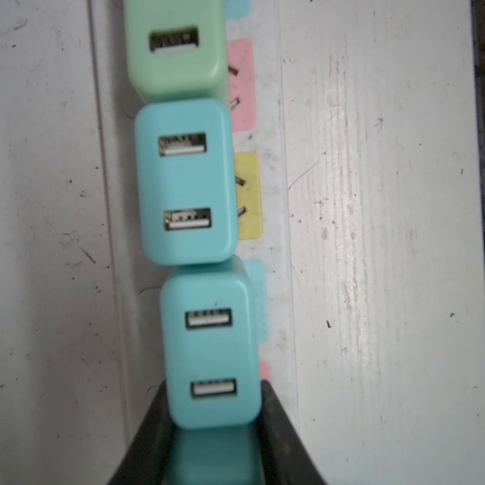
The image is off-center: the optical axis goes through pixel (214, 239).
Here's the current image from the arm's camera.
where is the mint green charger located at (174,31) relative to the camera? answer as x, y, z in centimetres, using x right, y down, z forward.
(-1.0, -4.9, 6.9)
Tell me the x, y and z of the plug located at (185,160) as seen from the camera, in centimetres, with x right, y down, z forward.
(-0.8, -1.8, 7.0)
